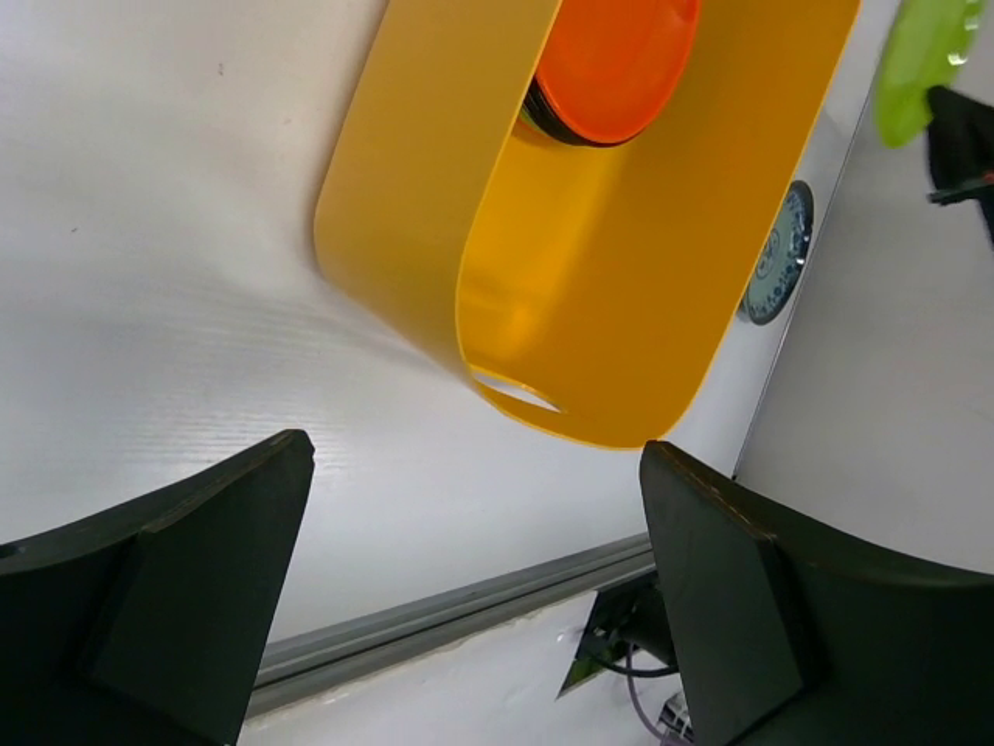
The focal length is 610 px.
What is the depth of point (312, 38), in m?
0.243
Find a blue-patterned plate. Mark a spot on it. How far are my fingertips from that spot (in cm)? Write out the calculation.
Where the fingertips would meet: pixel (472, 447), depth ≈ 14.9 cm
Blue-patterned plate: pixel (785, 252), depth ≈ 66.9 cm
Forward = object depth - fingertip depth = 66.9 - 14.9 = 52.0 cm
Right of the fingertips ≈ 32.3 cm
Down from the fingertips ≈ -15.6 cm
Total distance = sqrt(forward^2 + right^2 + down^2) = sqrt(52.0^2 + 32.3^2 + (-15.6)^2) = 63.2 cm
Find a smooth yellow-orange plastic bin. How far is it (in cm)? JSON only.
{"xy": [567, 275], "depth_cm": 39.6}
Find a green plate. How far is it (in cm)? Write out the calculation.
Pixel: (934, 31)
Edge pixels: (883, 52), (953, 80)
Apparent size = sqrt((953 - 883)^2 + (80 - 52)^2) = 75 px
Real size ≈ 6.5 cm
Distance from the camera = focal length * real size / apparent size = 610 * 6.5 / 75 = 52.9 cm
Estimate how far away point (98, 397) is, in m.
0.230
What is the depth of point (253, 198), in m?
0.247
